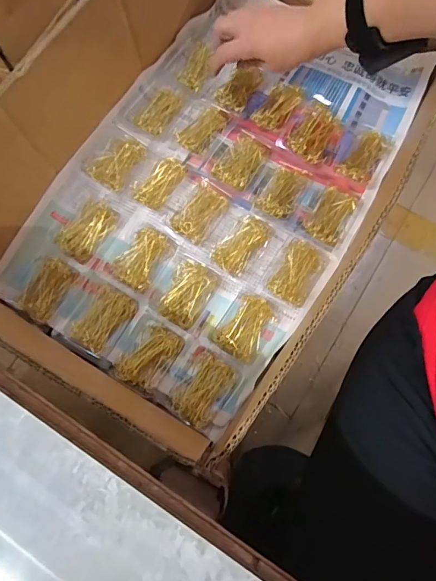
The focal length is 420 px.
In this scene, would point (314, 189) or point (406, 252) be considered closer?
point (314, 189)

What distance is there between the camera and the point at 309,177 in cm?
52.6

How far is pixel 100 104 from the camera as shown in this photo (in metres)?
0.557

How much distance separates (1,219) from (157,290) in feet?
0.610

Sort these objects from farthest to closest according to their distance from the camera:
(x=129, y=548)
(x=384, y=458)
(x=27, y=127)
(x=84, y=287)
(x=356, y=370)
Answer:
(x=84, y=287)
(x=27, y=127)
(x=356, y=370)
(x=384, y=458)
(x=129, y=548)

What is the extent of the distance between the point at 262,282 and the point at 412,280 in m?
0.723

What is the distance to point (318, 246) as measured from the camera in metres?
0.507

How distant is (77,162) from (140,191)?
0.280 feet

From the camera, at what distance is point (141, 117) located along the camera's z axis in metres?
0.546

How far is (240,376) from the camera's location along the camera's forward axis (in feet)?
1.555

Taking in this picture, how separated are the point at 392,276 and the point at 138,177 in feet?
2.504

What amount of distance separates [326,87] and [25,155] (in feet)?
1.292

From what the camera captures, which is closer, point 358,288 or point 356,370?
point 356,370

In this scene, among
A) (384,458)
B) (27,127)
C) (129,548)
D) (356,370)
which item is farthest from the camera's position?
(27,127)

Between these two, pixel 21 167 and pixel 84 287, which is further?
pixel 84 287

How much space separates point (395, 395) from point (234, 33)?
0.436m

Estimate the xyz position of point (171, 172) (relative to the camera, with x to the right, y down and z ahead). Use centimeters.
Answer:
(-5.5, -14.6, 52.0)

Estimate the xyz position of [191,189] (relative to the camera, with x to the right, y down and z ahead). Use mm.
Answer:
(-30, -127, 531)

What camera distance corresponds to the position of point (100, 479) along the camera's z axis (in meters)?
0.239

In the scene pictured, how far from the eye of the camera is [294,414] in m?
0.962

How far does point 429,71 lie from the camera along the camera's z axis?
0.537 m

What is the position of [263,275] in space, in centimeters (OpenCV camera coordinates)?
(5.6, -1.9, 49.6)

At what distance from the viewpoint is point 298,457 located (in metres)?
0.895
